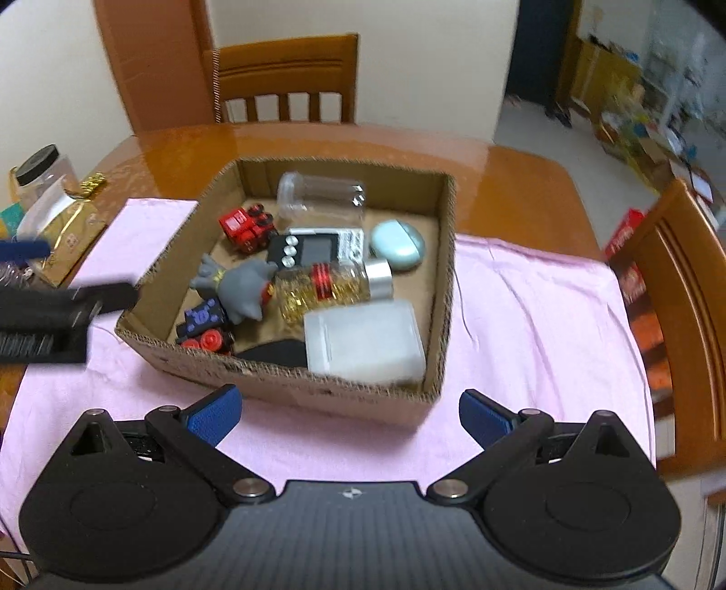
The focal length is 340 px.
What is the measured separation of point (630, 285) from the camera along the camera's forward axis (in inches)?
15.60

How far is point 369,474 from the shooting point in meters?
0.235

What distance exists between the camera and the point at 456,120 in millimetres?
1741

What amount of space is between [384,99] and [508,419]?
2093 millimetres

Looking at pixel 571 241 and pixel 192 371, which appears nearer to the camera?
pixel 192 371

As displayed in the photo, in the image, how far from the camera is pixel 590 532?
3.6cm

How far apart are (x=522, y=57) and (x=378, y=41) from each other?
204.7cm

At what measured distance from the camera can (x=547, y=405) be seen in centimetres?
25.2

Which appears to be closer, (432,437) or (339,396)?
(339,396)

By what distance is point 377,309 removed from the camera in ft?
0.810

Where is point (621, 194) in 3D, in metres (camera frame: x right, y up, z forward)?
(1.889, 0.817, 1.704)

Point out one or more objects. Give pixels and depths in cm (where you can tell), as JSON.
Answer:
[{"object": "wooden chair", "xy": [286, 78], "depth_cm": 64.9}, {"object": "pink cloth", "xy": [535, 309], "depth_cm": 30.7}, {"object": "black lid", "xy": [42, 170]}, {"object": "wooden table", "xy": [317, 141], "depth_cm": 49.5}, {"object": "gold packet", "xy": [72, 240], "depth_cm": 35.1}]

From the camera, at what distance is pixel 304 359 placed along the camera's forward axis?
0.861 feet

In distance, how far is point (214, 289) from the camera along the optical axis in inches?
10.60

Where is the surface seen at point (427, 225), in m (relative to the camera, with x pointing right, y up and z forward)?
(0.082, 0.094, 0.358)

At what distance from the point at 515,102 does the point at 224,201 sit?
323.5cm

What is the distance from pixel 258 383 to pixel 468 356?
0.585ft

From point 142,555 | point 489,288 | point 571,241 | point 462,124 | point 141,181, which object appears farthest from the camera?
point 462,124
